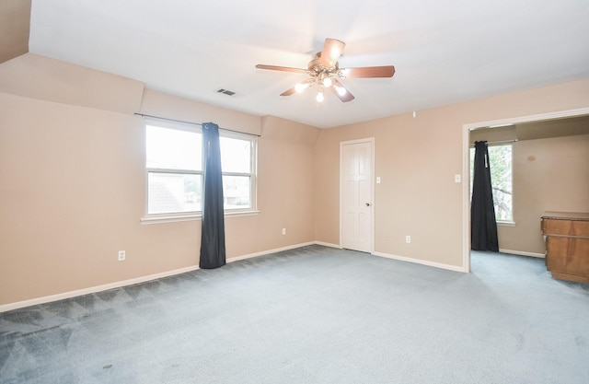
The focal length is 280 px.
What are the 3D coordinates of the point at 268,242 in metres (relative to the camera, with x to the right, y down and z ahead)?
(-0.50, 0.96, 5.25)

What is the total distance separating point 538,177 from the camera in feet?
16.4

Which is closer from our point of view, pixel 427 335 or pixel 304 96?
pixel 427 335

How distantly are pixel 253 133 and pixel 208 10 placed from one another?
293 centimetres

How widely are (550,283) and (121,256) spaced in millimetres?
5571

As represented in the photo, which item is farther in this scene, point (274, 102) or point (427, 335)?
point (274, 102)

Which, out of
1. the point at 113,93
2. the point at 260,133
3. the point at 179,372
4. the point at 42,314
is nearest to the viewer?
the point at 179,372

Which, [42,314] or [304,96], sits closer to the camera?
[42,314]

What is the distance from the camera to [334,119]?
203 inches

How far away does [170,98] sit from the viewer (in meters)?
3.88

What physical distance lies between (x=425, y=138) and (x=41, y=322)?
5.30 metres

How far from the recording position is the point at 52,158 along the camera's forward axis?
3029 mm

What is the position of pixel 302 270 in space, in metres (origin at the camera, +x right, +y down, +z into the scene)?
(0.12, 1.18, 4.19)

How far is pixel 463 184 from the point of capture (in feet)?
13.6

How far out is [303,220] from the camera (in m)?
5.94

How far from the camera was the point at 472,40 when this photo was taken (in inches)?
94.2

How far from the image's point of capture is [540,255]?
16.5 feet

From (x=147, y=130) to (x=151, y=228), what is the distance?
1.34 meters

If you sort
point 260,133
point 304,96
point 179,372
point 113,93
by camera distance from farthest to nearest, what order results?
point 260,133
point 304,96
point 113,93
point 179,372

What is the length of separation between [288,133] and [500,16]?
3.73m

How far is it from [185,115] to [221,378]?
343 centimetres

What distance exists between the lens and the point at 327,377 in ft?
5.99

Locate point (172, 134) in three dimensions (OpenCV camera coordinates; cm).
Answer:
(-177, -83, 403)
